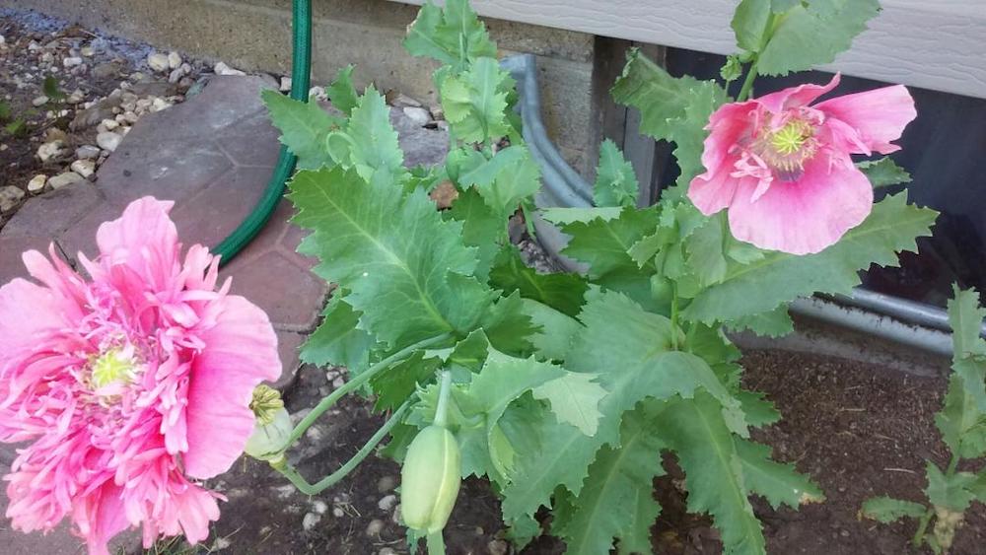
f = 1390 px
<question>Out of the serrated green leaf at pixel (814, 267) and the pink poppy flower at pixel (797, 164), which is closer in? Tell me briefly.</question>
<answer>The pink poppy flower is nearer.</answer>
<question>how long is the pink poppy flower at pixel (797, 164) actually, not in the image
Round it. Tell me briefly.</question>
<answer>I make the pink poppy flower at pixel (797, 164) about 4 inches.</answer>
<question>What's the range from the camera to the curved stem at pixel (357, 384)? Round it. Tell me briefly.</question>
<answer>The curved stem at pixel (357, 384) sits about 22 inches away.</answer>
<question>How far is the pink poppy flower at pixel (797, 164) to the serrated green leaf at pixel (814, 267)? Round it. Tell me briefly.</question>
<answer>Estimated: 5 inches.</answer>
